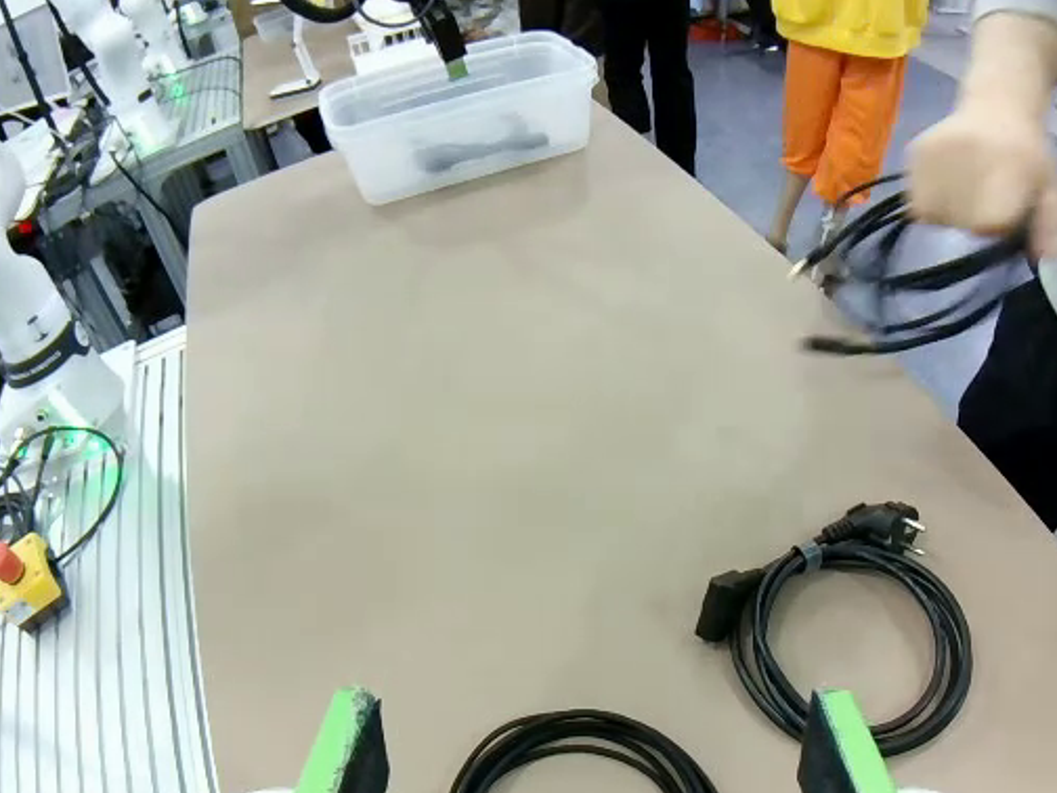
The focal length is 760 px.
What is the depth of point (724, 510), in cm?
52.7
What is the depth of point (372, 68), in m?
1.61
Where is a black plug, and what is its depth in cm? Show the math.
Location: (728, 592)
Opposite edges: (705, 638), (740, 571)
Apparent span = √((740 - 705)² + (638 - 571)²) = 76 px
Actual span ≈ 4.7 cm
Depth = focal length × actual span / apparent span = 760 × 4.7 / 76 = 47.0 cm
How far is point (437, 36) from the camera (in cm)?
68.5
